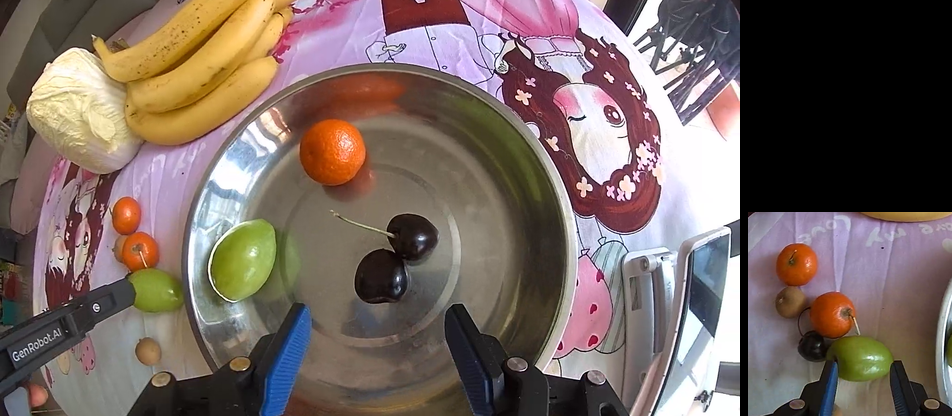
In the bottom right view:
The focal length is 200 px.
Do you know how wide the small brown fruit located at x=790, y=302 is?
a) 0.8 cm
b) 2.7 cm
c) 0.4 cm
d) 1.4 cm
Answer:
b
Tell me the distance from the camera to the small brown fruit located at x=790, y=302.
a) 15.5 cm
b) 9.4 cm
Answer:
a
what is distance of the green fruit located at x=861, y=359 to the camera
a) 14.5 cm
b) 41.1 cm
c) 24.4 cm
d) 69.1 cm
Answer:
a
